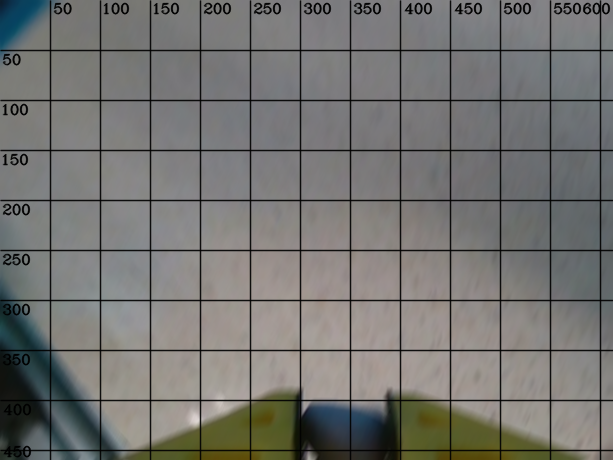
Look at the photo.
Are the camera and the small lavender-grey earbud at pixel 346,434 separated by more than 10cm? no
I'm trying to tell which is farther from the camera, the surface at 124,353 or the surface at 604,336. the surface at 124,353
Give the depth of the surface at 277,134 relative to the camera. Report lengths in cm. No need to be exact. approximately 39cm
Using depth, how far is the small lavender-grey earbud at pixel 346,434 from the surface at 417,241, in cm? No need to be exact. approximately 25cm
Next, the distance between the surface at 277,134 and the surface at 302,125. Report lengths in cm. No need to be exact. approximately 2cm
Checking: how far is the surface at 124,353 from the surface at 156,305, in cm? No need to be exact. approximately 4cm
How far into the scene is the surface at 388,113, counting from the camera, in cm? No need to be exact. approximately 36cm
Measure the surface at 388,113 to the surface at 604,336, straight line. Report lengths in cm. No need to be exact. approximately 21cm
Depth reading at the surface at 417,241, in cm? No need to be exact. approximately 32cm
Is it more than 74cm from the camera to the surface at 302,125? no
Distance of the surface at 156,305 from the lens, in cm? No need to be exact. approximately 37cm
